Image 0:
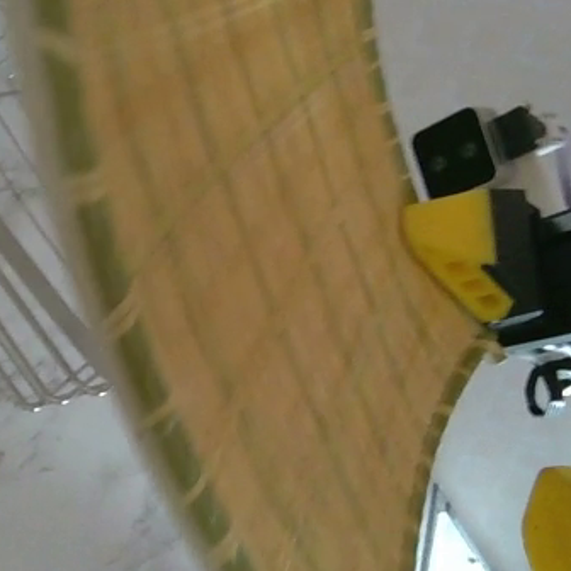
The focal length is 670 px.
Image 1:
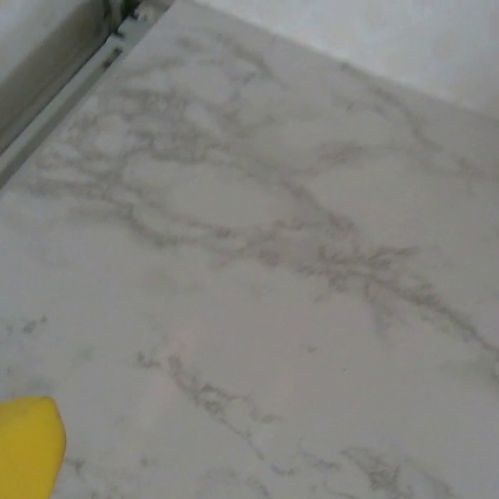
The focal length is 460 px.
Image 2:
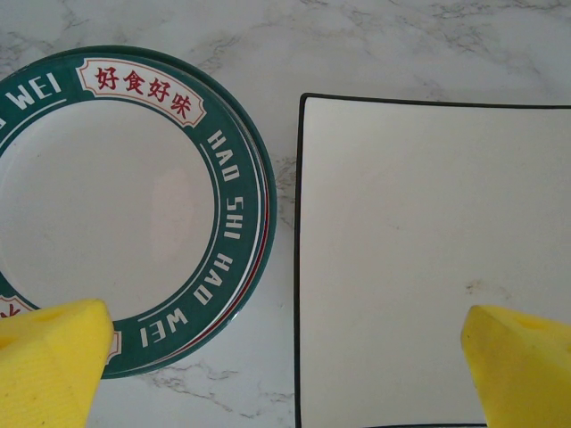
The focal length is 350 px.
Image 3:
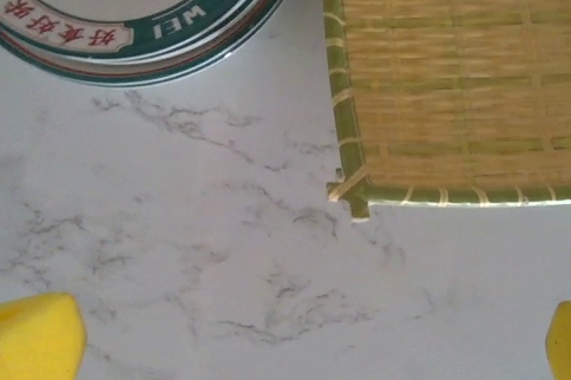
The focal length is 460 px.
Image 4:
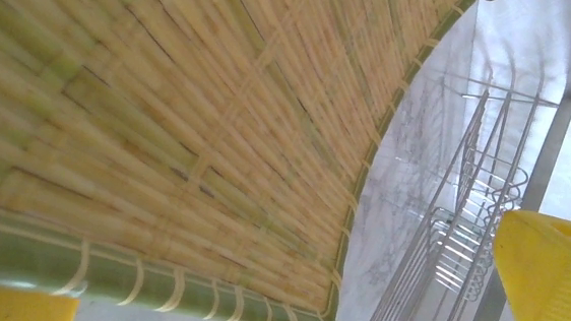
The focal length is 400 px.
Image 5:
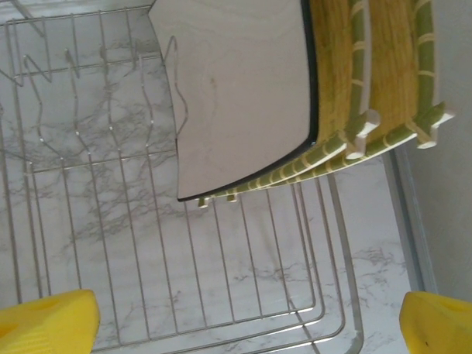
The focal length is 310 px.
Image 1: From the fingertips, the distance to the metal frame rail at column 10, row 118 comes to 40.9 cm.
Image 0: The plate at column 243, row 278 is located 6.8 cm from the end effector's fingertips.
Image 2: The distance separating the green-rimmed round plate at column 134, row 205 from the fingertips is 15.1 cm.
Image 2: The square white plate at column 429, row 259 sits 17.9 cm from the gripper's fingertips.
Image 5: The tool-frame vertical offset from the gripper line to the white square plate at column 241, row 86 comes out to 4.9 cm up.
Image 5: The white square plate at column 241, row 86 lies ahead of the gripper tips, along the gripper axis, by 14.2 cm.
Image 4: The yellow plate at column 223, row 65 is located 4.6 cm from the end effector's fingertips.
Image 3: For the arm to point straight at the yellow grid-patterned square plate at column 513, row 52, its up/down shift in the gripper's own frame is 0.9 cm up.
